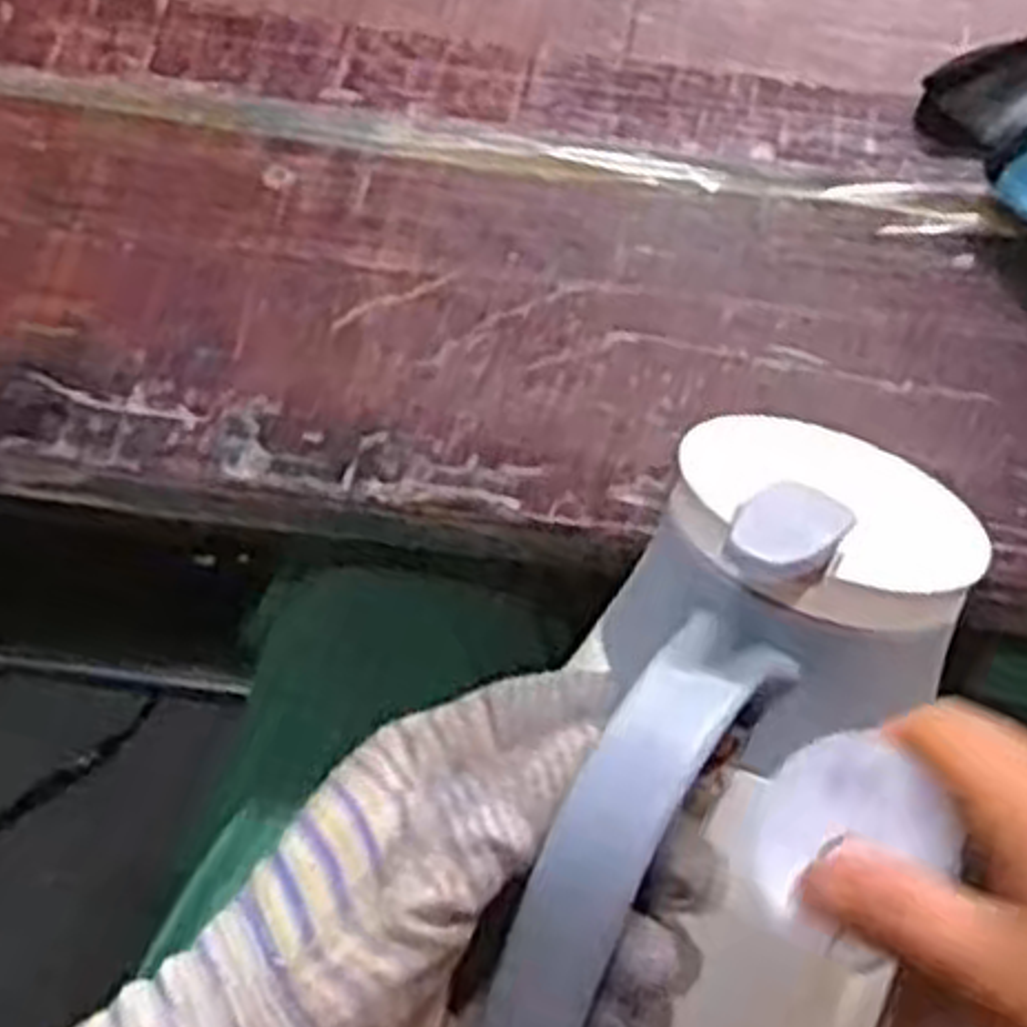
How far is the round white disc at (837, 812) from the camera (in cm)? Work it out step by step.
Edges: (748, 879), (955, 813)
Real span ≈ 5.2 cm
Span in the image = √((955 - 748)² + (879 - 813)²) = 217 px
Focal length ≈ 1600 px
Depth = focal length × real span / span in the image = 1600 × 5.2 / 217 = 38.3 cm
